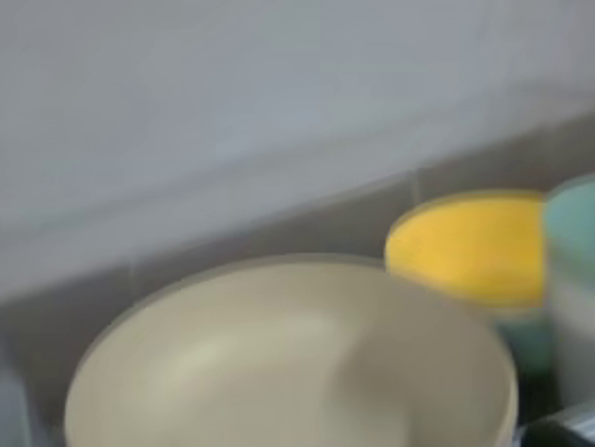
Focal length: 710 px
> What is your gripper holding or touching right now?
Nothing that I can see
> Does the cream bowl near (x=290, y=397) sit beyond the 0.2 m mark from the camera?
yep
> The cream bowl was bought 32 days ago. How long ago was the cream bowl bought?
32 days ago
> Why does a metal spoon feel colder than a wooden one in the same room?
Metal conducts heat away from the skin faster than wood does, so it feels colder.
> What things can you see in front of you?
I can see a big cream bowl, a round yellow item, part of a teal and whitish item, and a pale wall with a grey strip along its base.
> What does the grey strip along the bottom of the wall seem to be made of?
It seems to be made of tiles.
